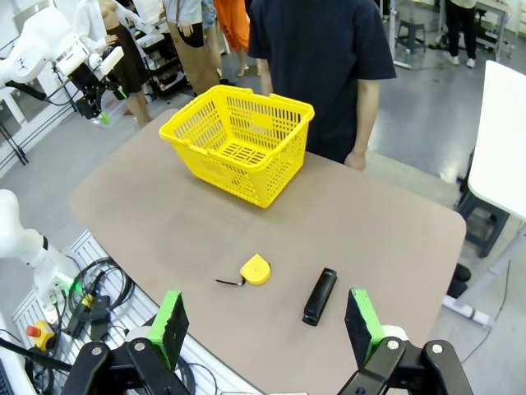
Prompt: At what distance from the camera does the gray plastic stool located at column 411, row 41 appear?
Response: 118.8 in.

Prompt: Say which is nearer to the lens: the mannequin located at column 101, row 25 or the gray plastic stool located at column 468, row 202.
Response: Looks like the gray plastic stool.

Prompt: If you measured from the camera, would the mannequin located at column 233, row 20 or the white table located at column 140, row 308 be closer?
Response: It's the white table.

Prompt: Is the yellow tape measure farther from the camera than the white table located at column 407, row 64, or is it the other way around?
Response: I think the white table.

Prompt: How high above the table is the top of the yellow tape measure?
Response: It reaches 1.1 in.

